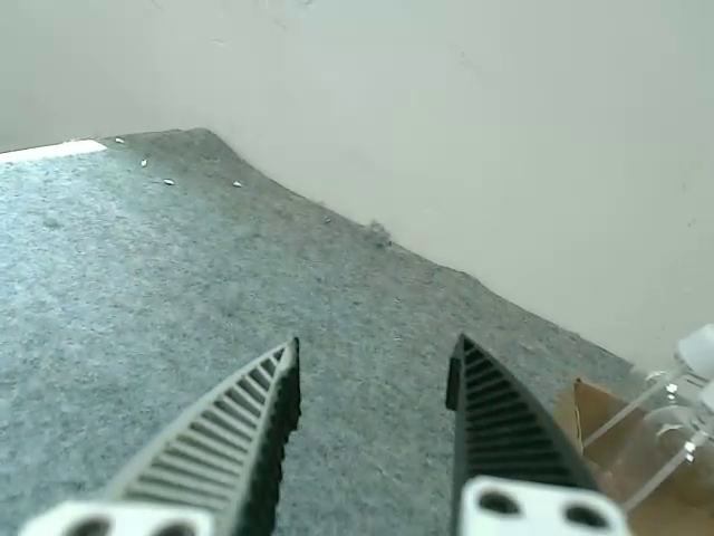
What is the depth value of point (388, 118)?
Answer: 473 mm.
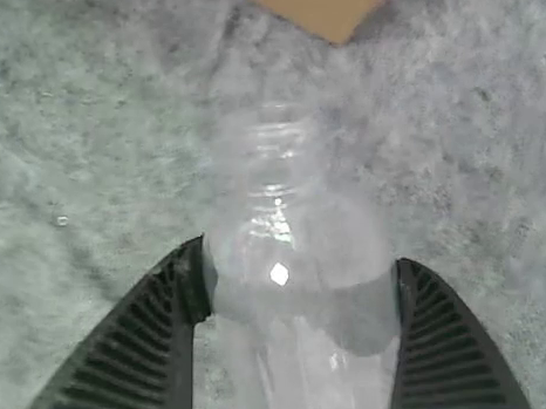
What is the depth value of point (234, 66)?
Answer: 174 mm.
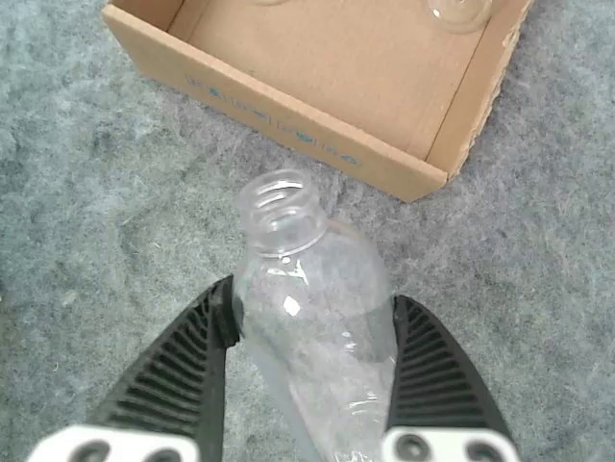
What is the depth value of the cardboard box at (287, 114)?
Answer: 184 mm.
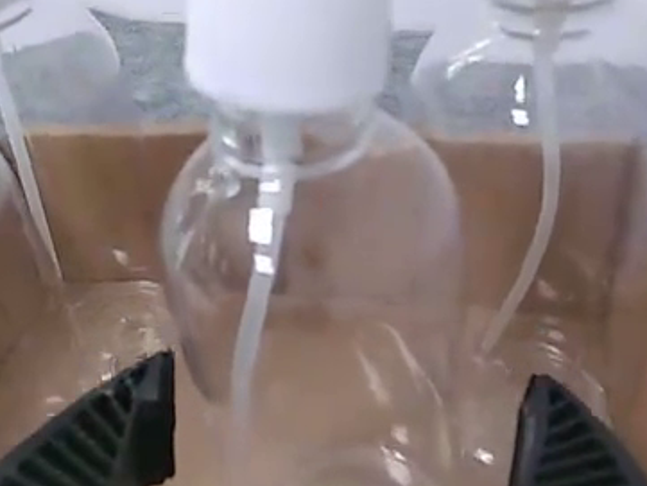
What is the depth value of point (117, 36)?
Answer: 364 mm.
